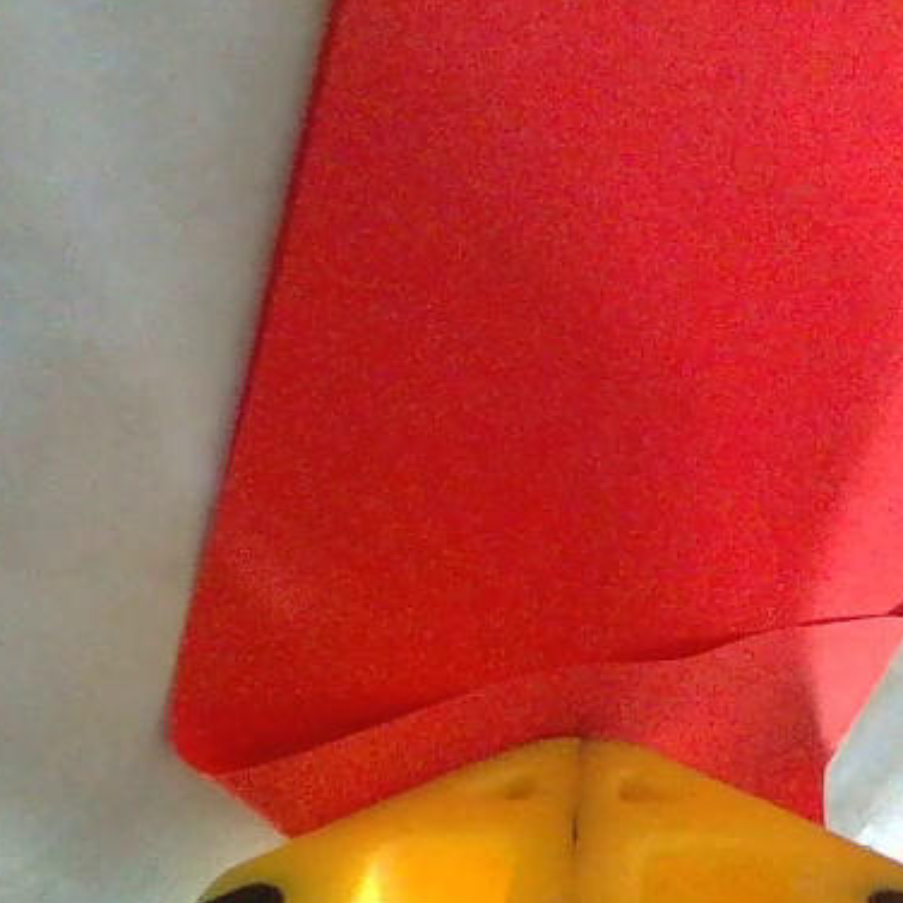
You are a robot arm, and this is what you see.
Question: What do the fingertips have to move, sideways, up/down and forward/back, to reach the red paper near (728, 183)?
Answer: Estimate: 1.2 cm right, 5.8 cm up and 0.4 cm forward.

